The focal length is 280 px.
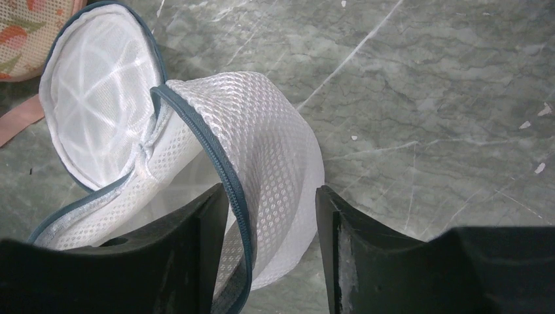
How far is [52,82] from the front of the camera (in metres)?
0.25

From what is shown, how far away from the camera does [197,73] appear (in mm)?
258

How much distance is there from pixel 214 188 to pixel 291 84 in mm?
135

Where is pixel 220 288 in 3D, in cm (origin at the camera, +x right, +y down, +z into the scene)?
(-3.0, 6.4, 13.7)

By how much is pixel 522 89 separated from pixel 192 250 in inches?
9.43

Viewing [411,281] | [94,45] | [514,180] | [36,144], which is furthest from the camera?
[36,144]

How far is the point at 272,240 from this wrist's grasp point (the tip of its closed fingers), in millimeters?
30

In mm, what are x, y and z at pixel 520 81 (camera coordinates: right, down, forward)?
(169, -53, 199)

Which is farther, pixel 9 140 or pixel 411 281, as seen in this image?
pixel 9 140

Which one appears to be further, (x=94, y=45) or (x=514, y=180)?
(x=94, y=45)

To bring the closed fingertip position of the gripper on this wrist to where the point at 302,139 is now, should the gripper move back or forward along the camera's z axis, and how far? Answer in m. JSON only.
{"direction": "forward", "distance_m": 0.038}

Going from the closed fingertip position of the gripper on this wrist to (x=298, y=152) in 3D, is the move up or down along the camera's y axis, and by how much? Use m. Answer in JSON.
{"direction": "up", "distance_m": 0.021}

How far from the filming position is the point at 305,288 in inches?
9.33

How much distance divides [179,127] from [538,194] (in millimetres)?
248

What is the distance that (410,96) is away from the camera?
21.6cm

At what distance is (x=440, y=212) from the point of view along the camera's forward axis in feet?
0.70

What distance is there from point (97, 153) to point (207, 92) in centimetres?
14.5

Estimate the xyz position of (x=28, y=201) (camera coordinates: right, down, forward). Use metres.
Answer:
(-0.278, 0.050, 0.307)

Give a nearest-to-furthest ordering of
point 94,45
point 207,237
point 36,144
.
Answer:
point 207,237 → point 94,45 → point 36,144

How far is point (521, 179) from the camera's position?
0.20 meters

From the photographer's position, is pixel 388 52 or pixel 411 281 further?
pixel 388 52

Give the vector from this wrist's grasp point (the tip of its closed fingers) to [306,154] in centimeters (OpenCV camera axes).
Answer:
(2.2, -2.0, 4.0)

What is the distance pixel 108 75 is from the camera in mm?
219

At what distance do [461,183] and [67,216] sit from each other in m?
0.26

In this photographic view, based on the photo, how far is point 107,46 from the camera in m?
0.22

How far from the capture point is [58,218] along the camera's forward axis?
0.16 m

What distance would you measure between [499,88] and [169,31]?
277 millimetres
